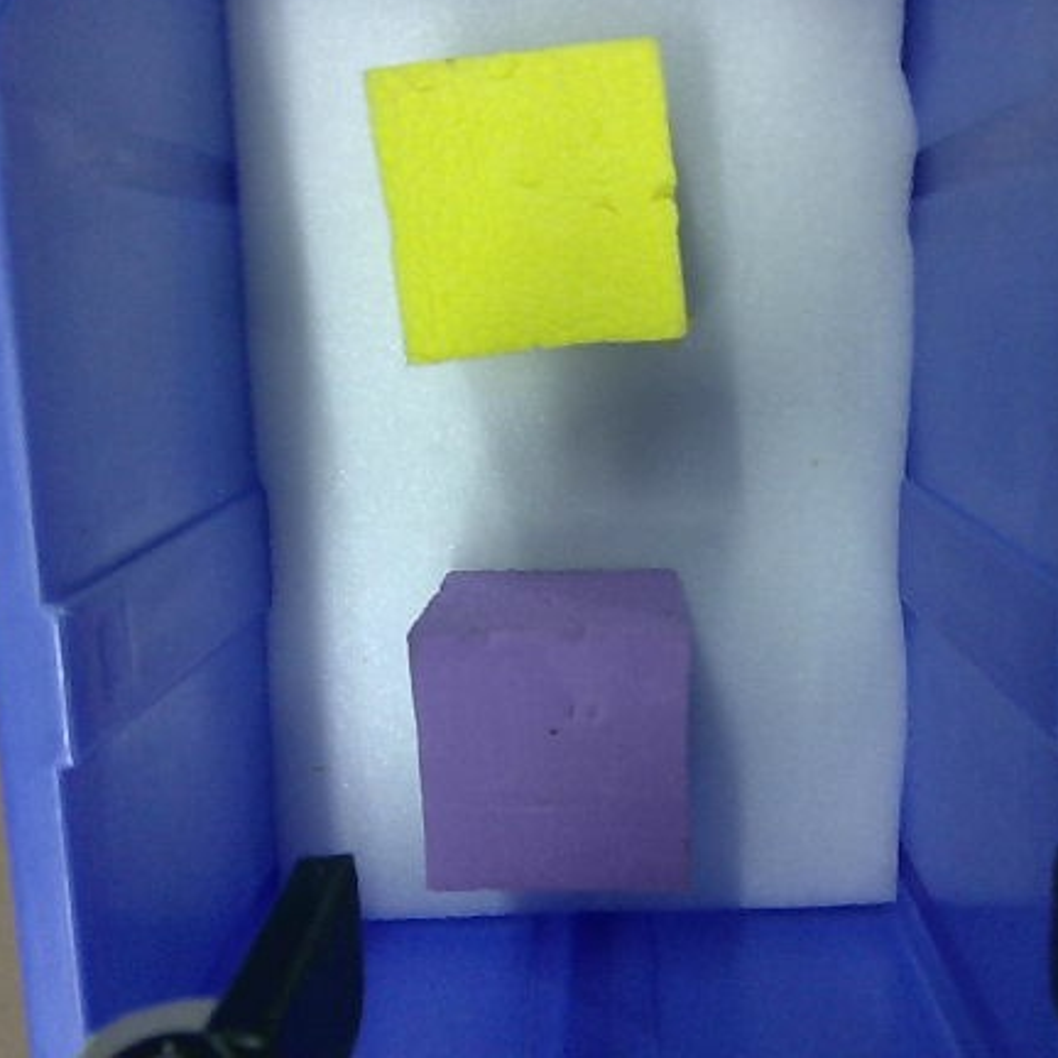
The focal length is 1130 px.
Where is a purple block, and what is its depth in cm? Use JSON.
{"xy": [549, 677], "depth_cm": 23.6}
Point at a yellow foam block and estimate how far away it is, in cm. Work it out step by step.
Position in the image: (530, 177)
Endpoints: (512, 55), (544, 347)
Apparent size = √((544 - 512)² + (347 - 55)²) = 294 px
Physical size ≈ 5.7 cm
Depth = focal length · physical size / apparent size = 1130 · 5.7 / 294 = 21.9 cm
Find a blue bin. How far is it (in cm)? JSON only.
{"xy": [72, 40], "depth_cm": 19.8}
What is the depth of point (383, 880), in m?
0.305
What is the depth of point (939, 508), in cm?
26.0
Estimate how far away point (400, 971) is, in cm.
29.5
